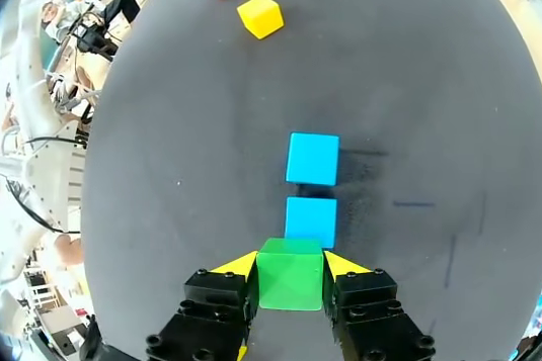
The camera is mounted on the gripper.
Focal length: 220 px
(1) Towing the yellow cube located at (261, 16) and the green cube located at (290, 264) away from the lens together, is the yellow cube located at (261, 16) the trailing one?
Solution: No
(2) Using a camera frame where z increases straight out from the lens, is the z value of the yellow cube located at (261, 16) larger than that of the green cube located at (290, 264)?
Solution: Yes
